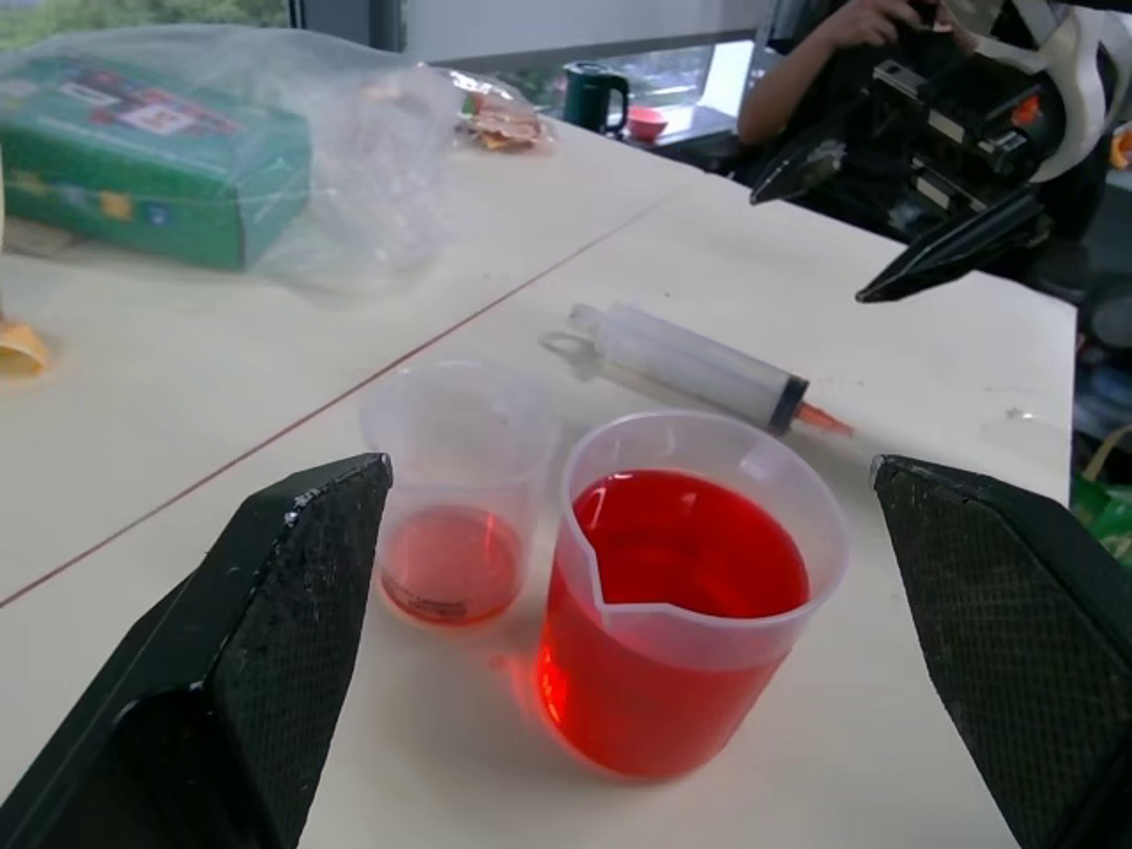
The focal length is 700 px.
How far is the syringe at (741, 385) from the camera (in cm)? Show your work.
Physical size ≈ 19.4 cm
Opposite edges: (570, 313), (852, 432)
Size in pixels = √((852 − 570)² + (432 − 313)²) = 306 px
Distance = focal length × physical size ÷ size in pixels = 700 × 19.4 ÷ 306 = 44.4 cm
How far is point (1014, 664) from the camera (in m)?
0.069
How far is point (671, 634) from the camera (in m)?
0.186
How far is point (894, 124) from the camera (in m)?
0.283
